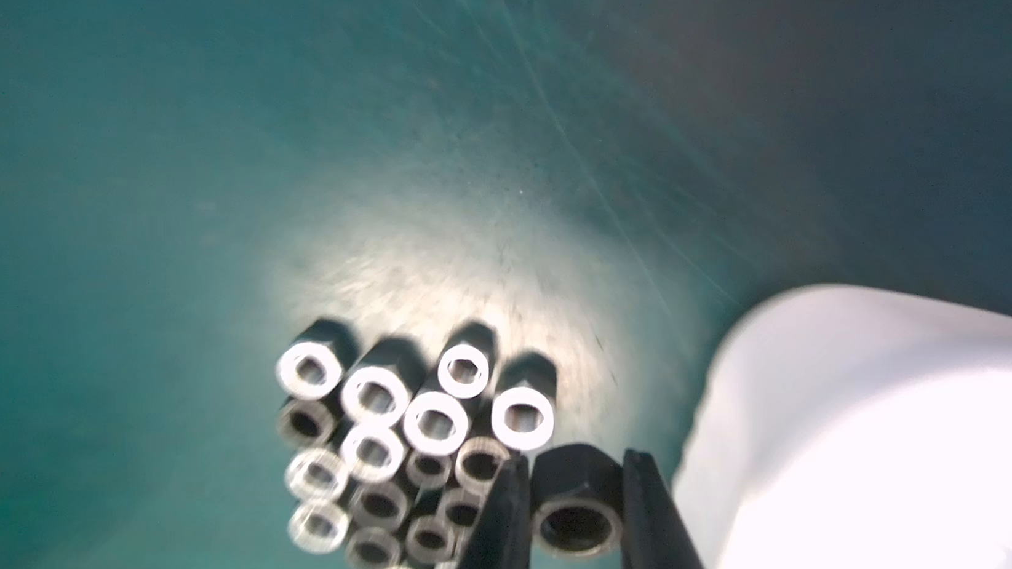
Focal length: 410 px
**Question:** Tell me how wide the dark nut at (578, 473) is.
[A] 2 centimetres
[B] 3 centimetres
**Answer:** A

